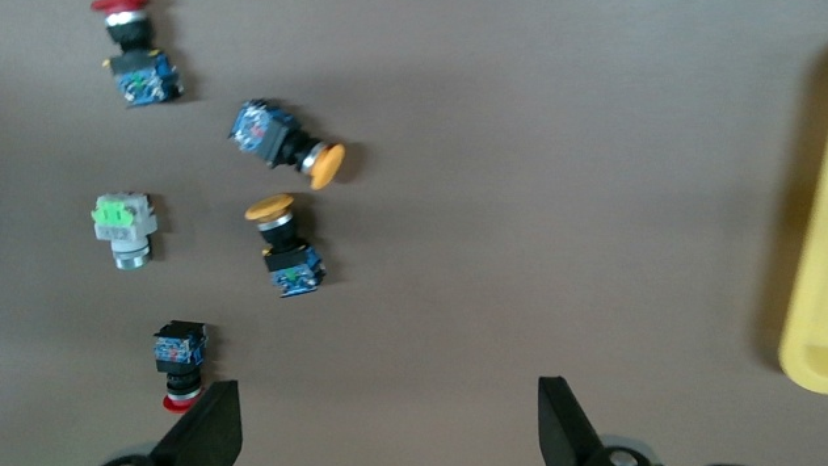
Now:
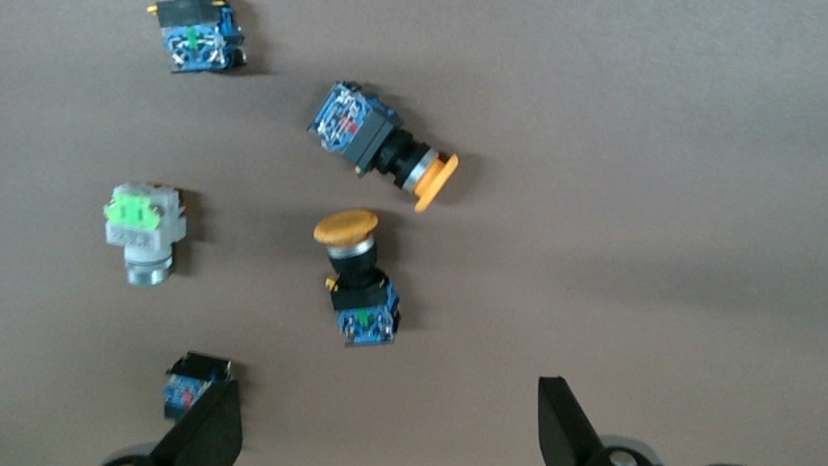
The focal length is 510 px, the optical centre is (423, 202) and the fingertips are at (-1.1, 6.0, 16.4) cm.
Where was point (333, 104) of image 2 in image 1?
[244, 117]
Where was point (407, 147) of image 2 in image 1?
[301, 143]
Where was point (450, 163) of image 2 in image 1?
[333, 151]
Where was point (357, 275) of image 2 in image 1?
[281, 243]
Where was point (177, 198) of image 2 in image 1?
[146, 201]
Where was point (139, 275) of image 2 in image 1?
[124, 261]
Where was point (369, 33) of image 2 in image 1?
[268, 61]
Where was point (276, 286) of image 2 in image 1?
[229, 260]
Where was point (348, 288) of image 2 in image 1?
[277, 253]
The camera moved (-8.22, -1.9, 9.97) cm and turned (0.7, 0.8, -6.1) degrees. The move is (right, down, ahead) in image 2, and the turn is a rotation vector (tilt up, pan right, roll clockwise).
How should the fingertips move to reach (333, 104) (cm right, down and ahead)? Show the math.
In image 1: (244, 117)
Lens distortion: small
Corrected for the turn = (244, 117) rotated by (-0.7, -0.8, 6.1) degrees = (246, 104)
Disparity in x = 246 − 333 = -87 px
Pixels from centre = 246 − 423 = -177 px
Depth = (focal length × move right − pixels from centre × move ahead) ÷ disparity = (510 × (-8.22) − (-177) × 9.97) ÷ (-87) = (-4192.2 − (-1764.69)) ÷ (-87) = -2427.51 ÷ (-87) = 27.9 cm
Right of the camera = (x − centre x) × depth ÷ focal length = (333 − 423) × 27.9 ÷ 510 = -4.9 cm
Down from the camera = (y − centre y) × depth ÷ focal length = (104 − 202) × 27.9 ÷ 510 = -5.4 cm
From the fingertips = (right, down, depth) − fingertips = (-4.9, -5.4, 27.9) − (-1.1, 6.0, 16.4) = (-3.8, -11.4, 11.5) cm
Is that point where the fingertips would close? no
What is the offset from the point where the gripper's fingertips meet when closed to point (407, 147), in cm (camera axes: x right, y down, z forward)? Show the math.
In image 1: (301, 143)
Lens distortion: small
Corrected for the turn = (301, 143) rotated by (-0.7, -0.8, 6.1) degrees = (300, 136)
Disparity in x = 300 − 407 = -107 px
Pixels from centre = 300 − 423 = -123 px
Depth = (focal length × move right − pixels from centre × move ahead) ÷ disparity = (510 × (-8.22) − (-123) × 9.97) ÷ (-107) = (-4192.2 − (-1226.31)) ÷ (-107) = -2965.89 ÷ (-107) = 27.7 cm
Right of the camera = (x − centre x) × depth ÷ focal length = (407 − 423) × 27.7 ÷ 510 = -0.9 cm
Down from the camera = (y − centre y) × depth ÷ focal length = (147 − 202) × 27.7 ÷ 510 = -3.0 cm
From the fingertips = (right, down, depth) − fingertips = (-0.9, -3.0, 27.7) − (-1.1, 6.0, 16.4) = (0.2, -9.0, 11.3) cm
Is that point where the fingertips would close? no
